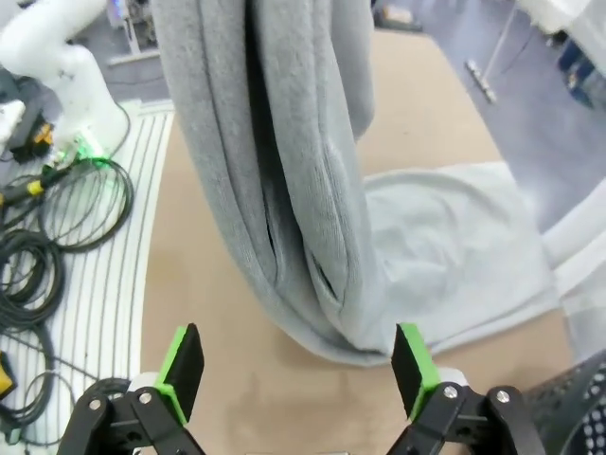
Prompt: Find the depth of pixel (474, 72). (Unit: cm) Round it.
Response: Roughly 210 centimetres.

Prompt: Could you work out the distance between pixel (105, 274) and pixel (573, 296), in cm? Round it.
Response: It's about 80 centimetres.

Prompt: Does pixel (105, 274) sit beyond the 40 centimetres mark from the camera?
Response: yep

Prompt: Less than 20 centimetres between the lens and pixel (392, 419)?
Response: nope

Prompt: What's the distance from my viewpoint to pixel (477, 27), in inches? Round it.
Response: Somewhere near 100 inches.

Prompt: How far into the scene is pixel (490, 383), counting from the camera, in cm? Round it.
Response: I'd say 37 centimetres.

